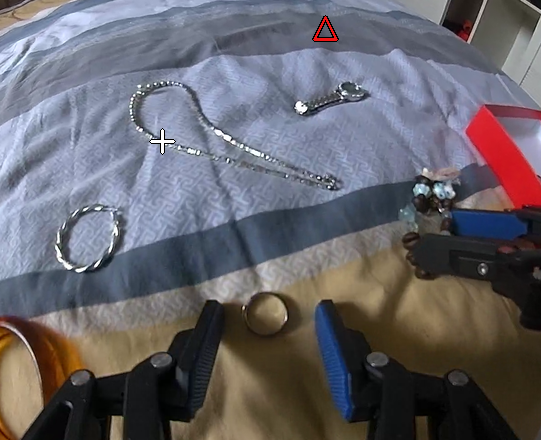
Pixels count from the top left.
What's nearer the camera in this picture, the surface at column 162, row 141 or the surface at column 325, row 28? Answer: surface at column 162, row 141
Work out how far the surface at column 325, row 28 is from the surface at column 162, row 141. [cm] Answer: 28.4
